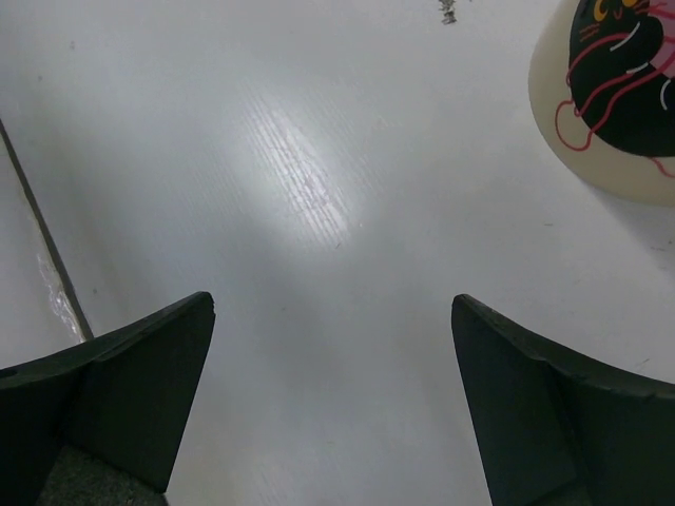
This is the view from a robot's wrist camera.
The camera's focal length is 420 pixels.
Depth of pixel (219, 320) from the viewer? Give it in centimeters. A rough figure will do. Say it as you would aloud. -> thirty-one centimetres
How far away from the viewer does pixel (73, 60) sit? Give it in centimeters. A rough figure will do. Say it as you would aloud. -> thirty-seven centimetres
How far is it from pixel (219, 320) over to pixel (564, 63)? Give it in centimeters. A rough figure will do. Say it as you would aloud. -> thirty centimetres
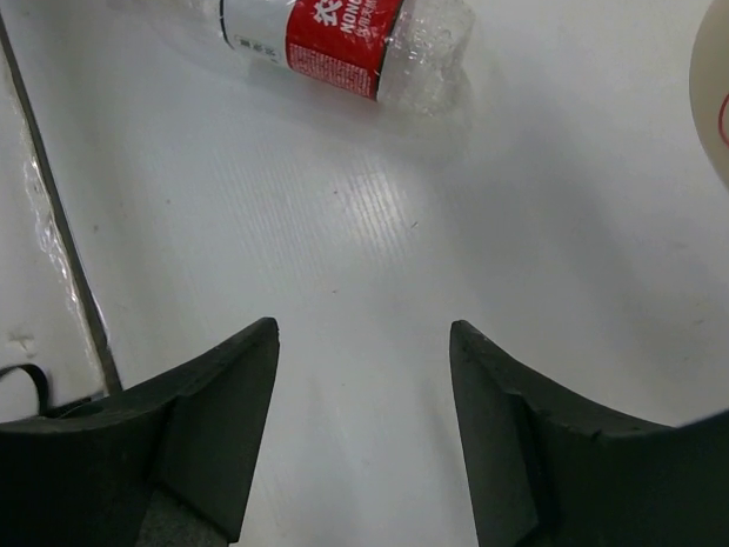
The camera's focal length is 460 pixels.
Depth of pixel (527, 417) from the viewer? Give it in centimeters. A rough figure will do. Say it as you would aloud. -> seven centimetres
How far away from the viewer does pixel (501, 306) sit? Give it in centimeters. A rough figure will do. Say it as you would aloud. -> twenty-seven centimetres
How far is it from pixel (527, 417) over to pixel (328, 394)? Give it in centimeters. A rough figure will do. Say it as you would aloud. -> twenty-one centimetres
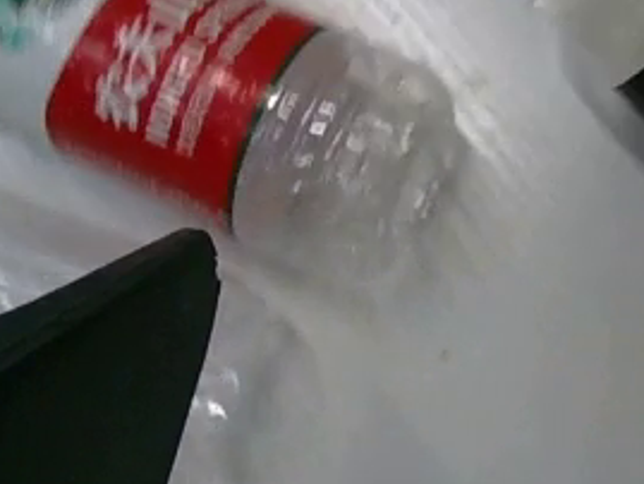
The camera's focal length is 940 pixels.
Depth of pixel (307, 135) from the viewer? Give it in centimeters. A rough figure will do. Say it as you would aloud. -> twenty-three centimetres
How far away from the viewer does pixel (288, 212) sit? Give it in centimeters. A rough figure will do. Say it as you would aloud. -> twenty-four centimetres
How far is it from pixel (386, 269) over to pixel (307, 135)? Give it in centimeters. A rough figure will do. Say it as you would aloud. -> six centimetres
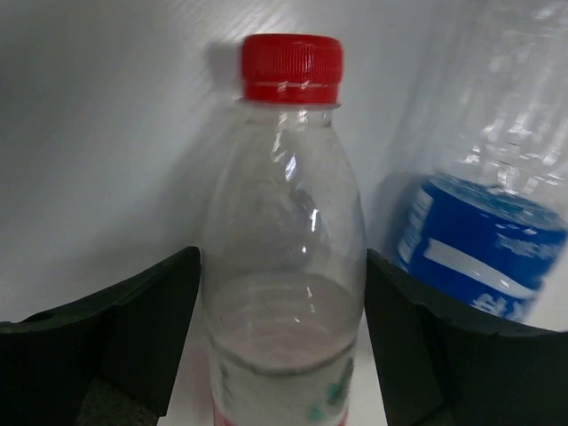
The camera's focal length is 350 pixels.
Depth of pixel (358, 395) from the viewer? Give it in centimeters. A rough figure will do. Say it as you would aloud. -> twenty-three centimetres
How far away from the viewer does pixel (485, 168) sit? Give it in centimeters. A rough figure will do. Say it as you would aloud. -> nineteen centimetres
How far is it from pixel (485, 168) over to pixel (477, 286)? Give it in centimeters. A rough figure will do. Say it as you would aloud. -> nine centimetres
